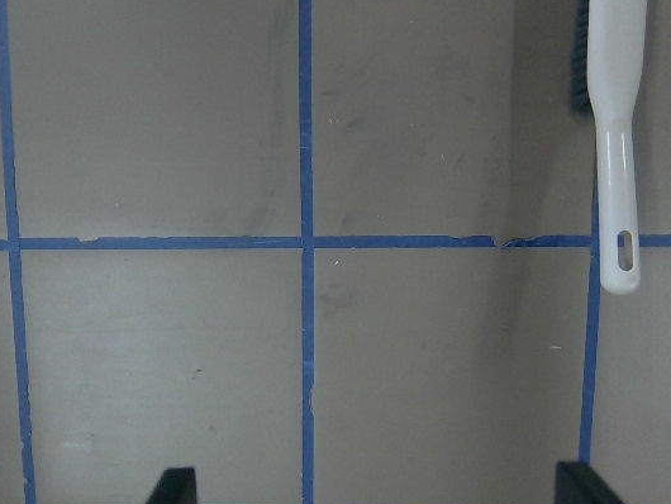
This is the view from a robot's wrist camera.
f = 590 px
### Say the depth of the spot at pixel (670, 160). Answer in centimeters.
approx. 47.8 cm

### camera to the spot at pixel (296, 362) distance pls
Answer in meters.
approx. 0.495 m

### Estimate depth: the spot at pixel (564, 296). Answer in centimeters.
approx. 48.9 cm

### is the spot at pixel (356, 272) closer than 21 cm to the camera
no

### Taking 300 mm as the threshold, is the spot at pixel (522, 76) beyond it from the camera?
yes

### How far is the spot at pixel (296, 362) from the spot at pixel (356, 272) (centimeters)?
approx. 9.2 cm

